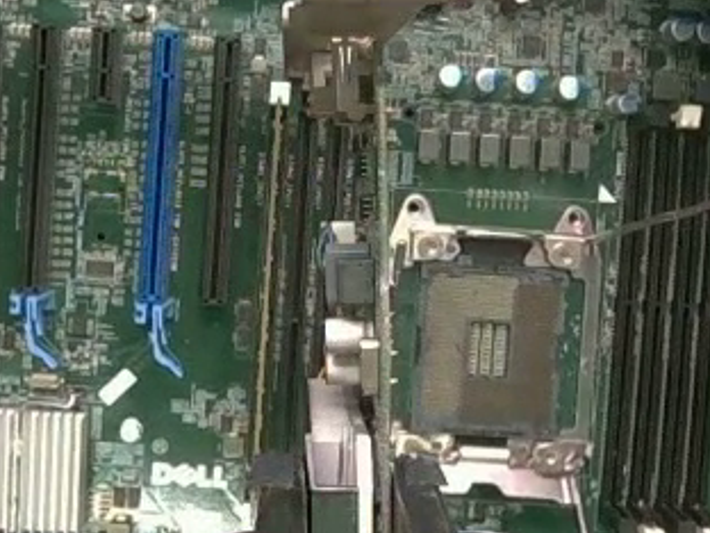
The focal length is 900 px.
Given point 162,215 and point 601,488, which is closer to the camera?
point 162,215

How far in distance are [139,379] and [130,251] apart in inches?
1.72

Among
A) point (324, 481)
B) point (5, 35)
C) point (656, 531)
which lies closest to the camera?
point (324, 481)

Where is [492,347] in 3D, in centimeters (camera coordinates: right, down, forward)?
(4.7, 2.7, 31.5)

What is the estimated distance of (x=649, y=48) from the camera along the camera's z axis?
314 millimetres

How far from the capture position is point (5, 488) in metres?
0.300

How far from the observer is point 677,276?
1.049 ft

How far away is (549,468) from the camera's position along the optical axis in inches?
12.46

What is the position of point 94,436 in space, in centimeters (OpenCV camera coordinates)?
(-8.9, 5.8, 30.6)

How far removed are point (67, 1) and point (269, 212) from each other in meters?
0.100

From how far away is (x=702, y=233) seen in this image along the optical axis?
1.049 feet

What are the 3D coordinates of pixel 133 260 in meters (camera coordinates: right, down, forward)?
(-0.076, -0.002, 0.303)

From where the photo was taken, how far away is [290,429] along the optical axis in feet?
1.016

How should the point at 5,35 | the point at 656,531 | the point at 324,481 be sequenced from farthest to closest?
the point at 656,531 → the point at 5,35 → the point at 324,481

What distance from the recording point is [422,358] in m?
0.313

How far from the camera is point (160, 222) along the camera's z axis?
0.298m

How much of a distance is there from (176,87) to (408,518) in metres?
0.205

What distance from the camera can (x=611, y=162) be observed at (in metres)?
0.316

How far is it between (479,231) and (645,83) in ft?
0.258

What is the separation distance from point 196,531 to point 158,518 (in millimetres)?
14

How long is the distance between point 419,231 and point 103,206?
0.355 feet

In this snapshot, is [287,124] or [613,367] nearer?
[287,124]

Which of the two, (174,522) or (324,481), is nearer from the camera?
(324,481)
